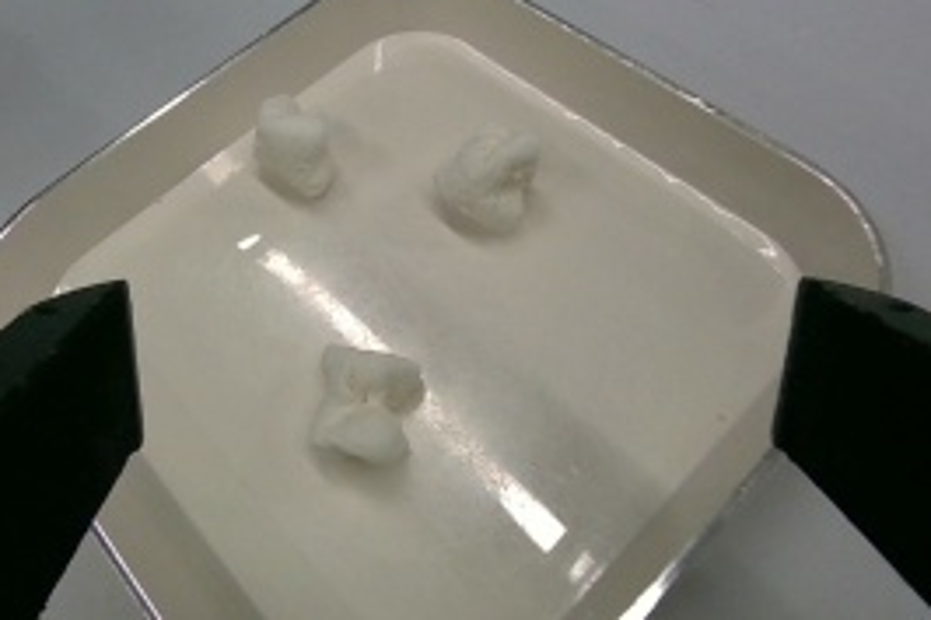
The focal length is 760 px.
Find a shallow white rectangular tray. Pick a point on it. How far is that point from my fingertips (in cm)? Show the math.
Where the fingertips would meet: pixel (447, 306), depth ≈ 11.2 cm
Shallow white rectangular tray: pixel (474, 565), depth ≈ 13.8 cm
Forward = object depth - fingertip depth = 13.8 - 11.2 = 2.6 cm
Right of the fingertips ≈ 0.7 cm
Down from the fingertips ≈ 4.9 cm
Distance = sqrt(forward^2 + right^2 + down^2) = sqrt(2.6^2 + 0.7^2 + 4.9^2) = 5.6 cm
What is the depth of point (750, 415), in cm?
14.3
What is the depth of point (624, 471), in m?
0.143
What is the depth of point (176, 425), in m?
0.161
